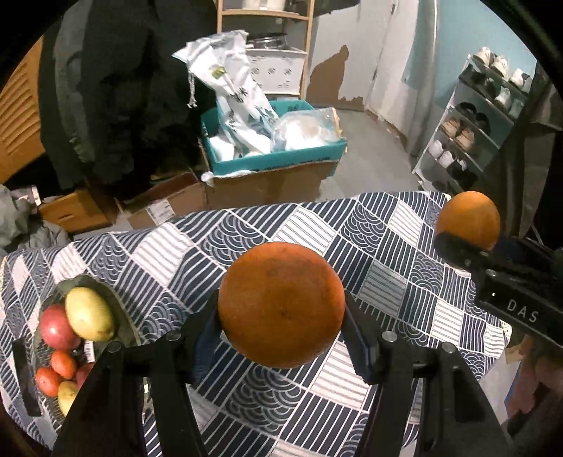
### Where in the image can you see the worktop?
(176, 246)

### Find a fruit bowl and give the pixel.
(116, 305)

